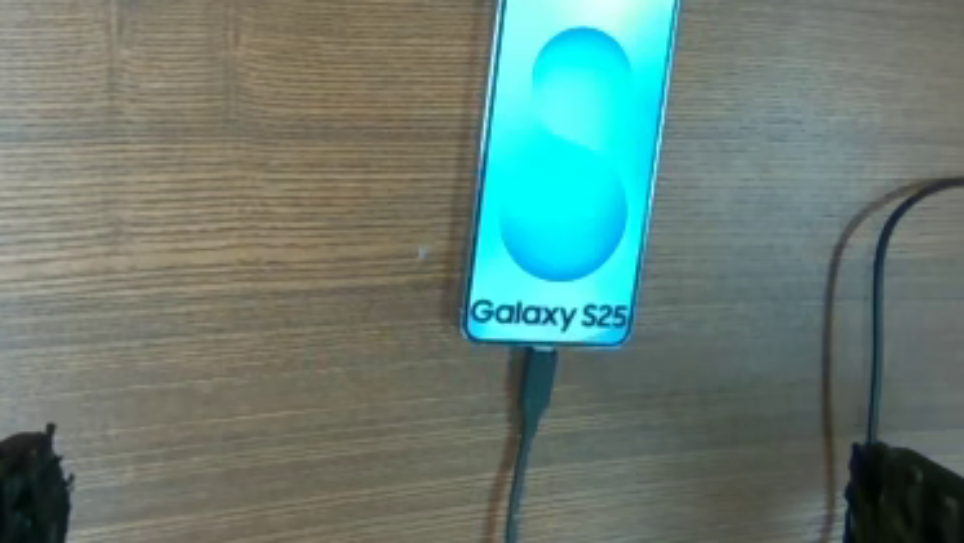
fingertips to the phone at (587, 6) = 23.9 cm
